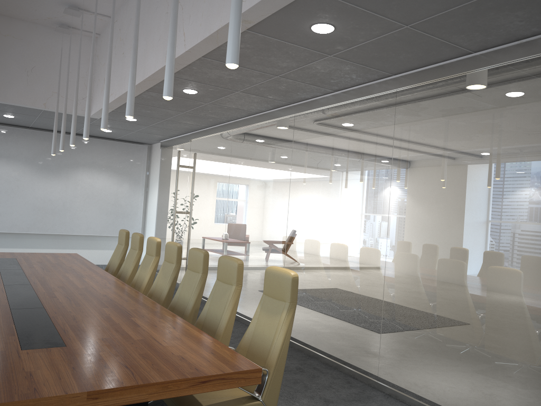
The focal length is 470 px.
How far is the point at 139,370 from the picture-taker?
8.99 ft

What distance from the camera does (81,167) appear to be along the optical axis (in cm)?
1180

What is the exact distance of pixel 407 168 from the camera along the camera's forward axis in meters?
5.06

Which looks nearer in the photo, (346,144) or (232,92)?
(346,144)

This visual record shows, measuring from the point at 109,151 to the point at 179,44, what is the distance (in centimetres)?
776

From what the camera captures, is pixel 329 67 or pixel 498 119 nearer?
pixel 498 119

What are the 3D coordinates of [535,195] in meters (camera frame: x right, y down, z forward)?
(2.20, -0.06, 3.87)

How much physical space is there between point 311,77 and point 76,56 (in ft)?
18.0

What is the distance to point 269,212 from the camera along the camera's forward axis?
737 cm

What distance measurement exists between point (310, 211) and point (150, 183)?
24.1 feet

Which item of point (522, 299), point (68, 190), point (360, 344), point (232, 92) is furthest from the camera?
point (68, 190)

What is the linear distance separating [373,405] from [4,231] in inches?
379

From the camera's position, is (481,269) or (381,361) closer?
(481,269)

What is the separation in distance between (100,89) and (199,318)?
544 cm

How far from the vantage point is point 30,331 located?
3.36 metres

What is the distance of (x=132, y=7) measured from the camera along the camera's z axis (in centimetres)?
690

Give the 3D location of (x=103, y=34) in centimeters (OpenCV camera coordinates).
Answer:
(-304, -308, 854)

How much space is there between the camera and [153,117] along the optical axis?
8.84 m

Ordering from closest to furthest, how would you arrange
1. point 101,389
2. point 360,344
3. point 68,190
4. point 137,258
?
point 101,389, point 360,344, point 137,258, point 68,190

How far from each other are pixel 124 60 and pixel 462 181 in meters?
5.21

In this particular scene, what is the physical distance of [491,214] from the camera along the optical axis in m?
4.20

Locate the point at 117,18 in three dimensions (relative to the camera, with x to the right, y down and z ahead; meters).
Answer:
(-2.51, -3.03, 7.69)

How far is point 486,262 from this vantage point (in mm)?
4199
